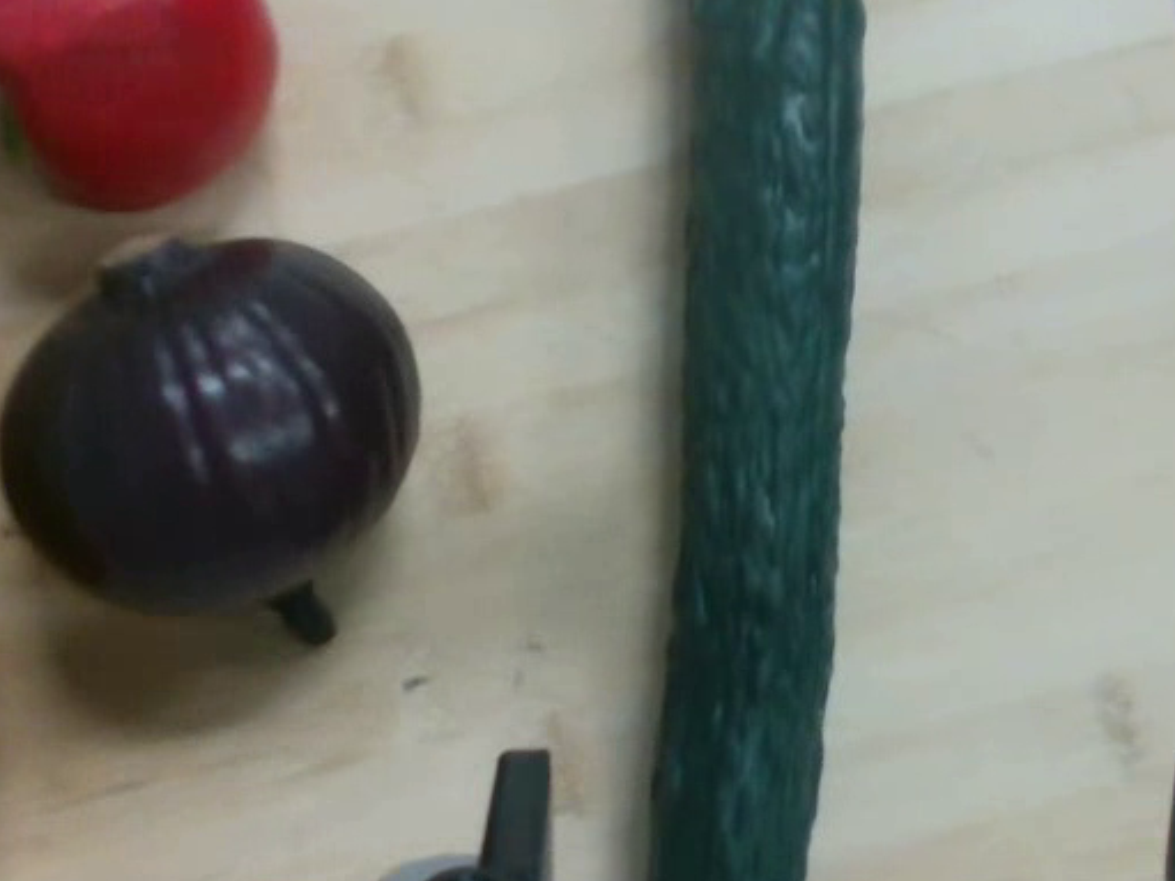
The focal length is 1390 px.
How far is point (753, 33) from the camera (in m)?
0.30
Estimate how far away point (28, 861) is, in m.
0.30
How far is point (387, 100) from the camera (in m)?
0.33
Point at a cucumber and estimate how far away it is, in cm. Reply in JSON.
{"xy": [759, 472], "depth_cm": 28.3}
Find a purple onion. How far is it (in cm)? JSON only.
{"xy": [208, 424], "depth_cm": 24.9}
